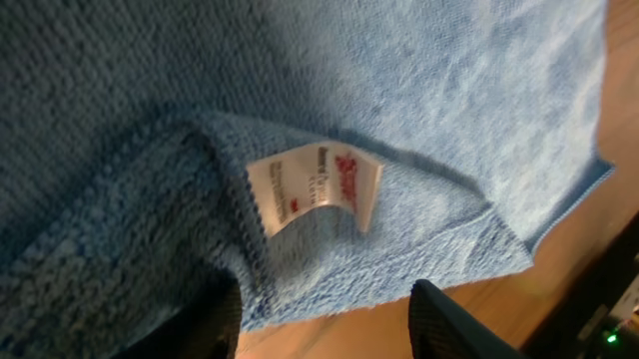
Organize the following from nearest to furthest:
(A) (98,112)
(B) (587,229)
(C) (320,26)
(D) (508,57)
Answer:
(A) (98,112), (C) (320,26), (D) (508,57), (B) (587,229)

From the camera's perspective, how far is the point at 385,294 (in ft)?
0.416

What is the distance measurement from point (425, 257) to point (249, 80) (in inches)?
3.81

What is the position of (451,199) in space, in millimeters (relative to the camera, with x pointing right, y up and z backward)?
(49, -7, -123)

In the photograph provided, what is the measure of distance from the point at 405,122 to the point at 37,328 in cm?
11.6

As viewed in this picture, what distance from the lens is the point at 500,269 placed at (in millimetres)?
168

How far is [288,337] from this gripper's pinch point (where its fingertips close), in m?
0.040

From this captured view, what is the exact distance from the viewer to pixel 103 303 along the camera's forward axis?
6.9cm

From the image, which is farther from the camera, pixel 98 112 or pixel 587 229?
pixel 587 229

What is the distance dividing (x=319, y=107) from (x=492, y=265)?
5.07 inches

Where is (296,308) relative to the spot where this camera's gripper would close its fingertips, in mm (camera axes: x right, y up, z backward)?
(-8, -9, -11)

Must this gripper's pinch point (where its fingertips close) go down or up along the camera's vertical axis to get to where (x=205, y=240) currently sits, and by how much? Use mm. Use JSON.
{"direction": "up", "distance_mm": 19}

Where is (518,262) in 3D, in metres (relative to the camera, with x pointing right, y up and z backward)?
(0.105, -0.044, -0.172)

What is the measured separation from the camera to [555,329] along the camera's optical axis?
11.37 inches

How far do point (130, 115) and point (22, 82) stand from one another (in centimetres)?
1.7

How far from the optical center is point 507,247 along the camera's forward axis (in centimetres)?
16.5

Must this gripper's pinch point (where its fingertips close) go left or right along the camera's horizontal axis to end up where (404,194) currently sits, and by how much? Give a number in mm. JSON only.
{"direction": "right", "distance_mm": 29}

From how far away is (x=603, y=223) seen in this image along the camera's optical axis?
299 mm

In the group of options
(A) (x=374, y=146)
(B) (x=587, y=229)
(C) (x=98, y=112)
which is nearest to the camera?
(C) (x=98, y=112)

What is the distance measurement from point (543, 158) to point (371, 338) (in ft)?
0.469

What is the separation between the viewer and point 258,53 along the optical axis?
0.082 meters

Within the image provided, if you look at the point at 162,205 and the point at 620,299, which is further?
the point at 620,299

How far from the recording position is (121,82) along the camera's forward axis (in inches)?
2.59

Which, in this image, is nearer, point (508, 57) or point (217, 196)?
point (217, 196)

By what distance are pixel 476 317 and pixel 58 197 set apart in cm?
22.6

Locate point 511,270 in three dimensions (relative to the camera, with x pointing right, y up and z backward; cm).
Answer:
(10.2, -4.9, -17.3)

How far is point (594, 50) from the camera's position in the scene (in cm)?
18.5
